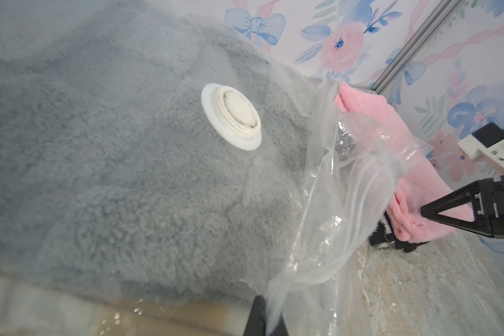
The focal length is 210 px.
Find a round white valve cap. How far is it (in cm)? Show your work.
Pixel: (230, 112)
Opposite edges: (204, 87), (260, 143)
Size in pixels = √((260 − 204)² + (143 − 87)²) = 79 px
True size ≈ 6.0 cm
Distance from the camera = focal length × true size / size in pixels = 210 × 6.0 / 79 = 15.9 cm
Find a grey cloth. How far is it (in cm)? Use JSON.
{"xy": [122, 204], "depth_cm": 9.6}
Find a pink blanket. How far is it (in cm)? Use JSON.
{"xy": [422, 186], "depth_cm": 40.4}
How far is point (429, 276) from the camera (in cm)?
39.0
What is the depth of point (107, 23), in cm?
16.5
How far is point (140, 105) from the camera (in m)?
0.134
